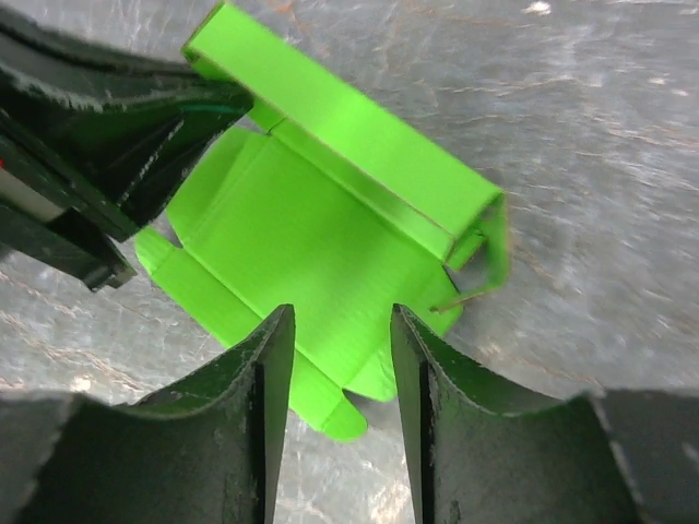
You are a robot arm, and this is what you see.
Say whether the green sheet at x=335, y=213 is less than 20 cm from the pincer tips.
Yes.
